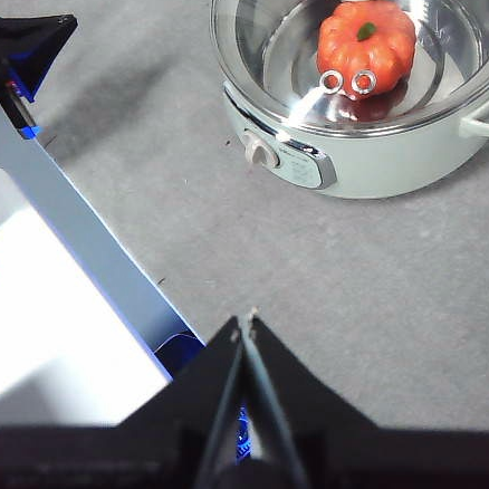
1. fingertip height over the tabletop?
31.8 centimeters
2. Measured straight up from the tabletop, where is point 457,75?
3.1 centimeters
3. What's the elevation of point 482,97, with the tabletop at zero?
12.8 centimeters
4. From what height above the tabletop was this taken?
45.0 centimeters
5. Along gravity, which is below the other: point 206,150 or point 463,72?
point 206,150
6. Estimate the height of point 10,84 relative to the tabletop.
13.4 centimeters
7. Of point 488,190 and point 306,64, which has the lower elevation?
point 488,190
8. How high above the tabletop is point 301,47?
4.0 centimeters
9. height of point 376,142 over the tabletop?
12.3 centimeters
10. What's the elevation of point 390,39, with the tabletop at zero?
10.5 centimeters
